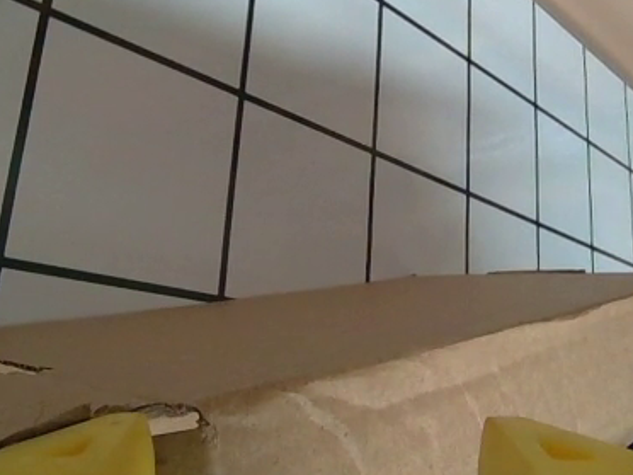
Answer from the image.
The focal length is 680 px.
What is the depth value of the cardboard wall at (444, 371)?
(A) 14.1cm
(B) 3.1cm
(C) 6.6cm
(D) 30.1cm
A
In the actual world, the point at (558, 51) is how far from the cardboard wall at (444, 371)?
(A) 53.0cm
(B) 111.4cm
(C) 12.0cm
(D) 25.2cm
A
Note to self: check how much farther the point at (526, 128) is from the camera than the point at (148, 458).
(A) 12.4cm
(B) 44.2cm
(C) 23.4cm
B
For this image, is the camera closer to the point at (558, 51) or not, when compared with the point at (182, 145)?
(A) Yes
(B) No
B
The point at (211, 68): less than 55cm from camera?
(A) No
(B) Yes
B
